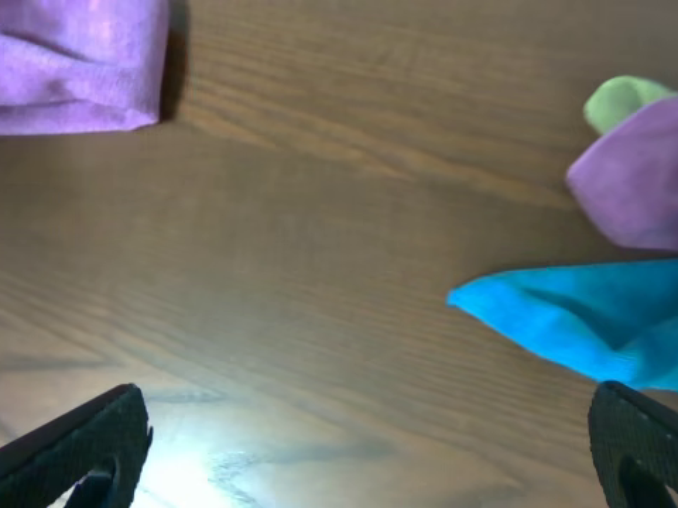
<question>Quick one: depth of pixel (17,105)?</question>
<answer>35.9 cm.</answer>
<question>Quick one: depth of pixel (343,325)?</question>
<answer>30.9 cm.</answer>
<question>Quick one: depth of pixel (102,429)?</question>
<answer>8.2 cm.</answer>
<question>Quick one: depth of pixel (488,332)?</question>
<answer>29.6 cm.</answer>
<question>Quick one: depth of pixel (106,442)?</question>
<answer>8.4 cm.</answer>
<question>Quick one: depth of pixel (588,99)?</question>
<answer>33.1 cm.</answer>
